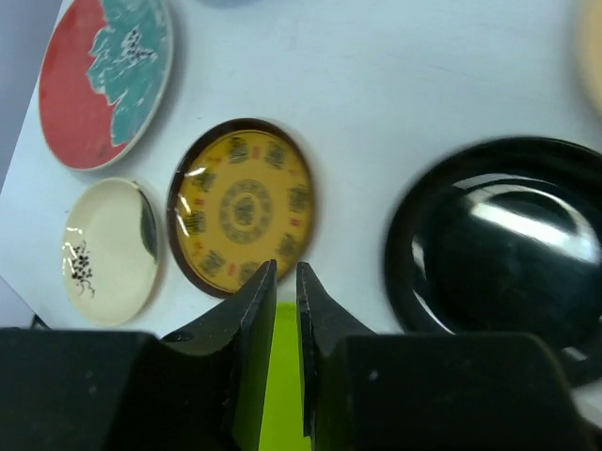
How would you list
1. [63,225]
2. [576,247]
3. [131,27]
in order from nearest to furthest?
[576,247], [131,27], [63,225]

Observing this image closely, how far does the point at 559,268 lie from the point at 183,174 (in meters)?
0.297

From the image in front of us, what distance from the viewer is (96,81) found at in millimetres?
412

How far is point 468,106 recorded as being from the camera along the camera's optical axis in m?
0.244

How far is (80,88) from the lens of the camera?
422 millimetres

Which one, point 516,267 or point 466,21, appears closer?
point 516,267

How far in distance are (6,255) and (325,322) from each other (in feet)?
1.874

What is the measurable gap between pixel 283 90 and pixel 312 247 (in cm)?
13.6

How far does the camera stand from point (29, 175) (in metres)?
0.479

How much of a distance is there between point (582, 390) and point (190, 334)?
23.2 cm

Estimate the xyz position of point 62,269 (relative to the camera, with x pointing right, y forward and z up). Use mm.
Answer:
(-272, 416, -43)

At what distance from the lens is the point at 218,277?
31.9cm

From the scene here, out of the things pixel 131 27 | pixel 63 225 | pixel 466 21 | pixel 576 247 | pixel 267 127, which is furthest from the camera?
pixel 63 225

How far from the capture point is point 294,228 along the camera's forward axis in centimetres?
29.1

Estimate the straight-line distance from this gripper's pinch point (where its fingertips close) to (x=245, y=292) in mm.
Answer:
41

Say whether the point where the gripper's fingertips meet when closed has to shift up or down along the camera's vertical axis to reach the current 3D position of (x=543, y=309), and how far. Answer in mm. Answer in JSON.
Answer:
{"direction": "down", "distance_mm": 29}

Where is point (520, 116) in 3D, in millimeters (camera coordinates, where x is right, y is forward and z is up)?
(138, 230, 72)

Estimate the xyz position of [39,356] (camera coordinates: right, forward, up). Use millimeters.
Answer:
(-24, 33, -11)

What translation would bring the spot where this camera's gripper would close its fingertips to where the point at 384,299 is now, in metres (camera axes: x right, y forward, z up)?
(0.065, 0.109, -0.031)

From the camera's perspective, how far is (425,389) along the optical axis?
1.24 inches

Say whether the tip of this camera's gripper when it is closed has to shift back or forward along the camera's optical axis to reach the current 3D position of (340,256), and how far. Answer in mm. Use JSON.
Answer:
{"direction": "forward", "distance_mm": 127}

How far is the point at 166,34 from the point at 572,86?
0.343 meters

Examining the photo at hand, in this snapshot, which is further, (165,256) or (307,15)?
(165,256)

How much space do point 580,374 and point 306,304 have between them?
0.183 m

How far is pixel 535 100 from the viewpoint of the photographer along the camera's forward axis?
0.743 feet

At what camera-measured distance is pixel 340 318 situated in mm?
91

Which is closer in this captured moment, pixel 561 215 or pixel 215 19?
pixel 561 215
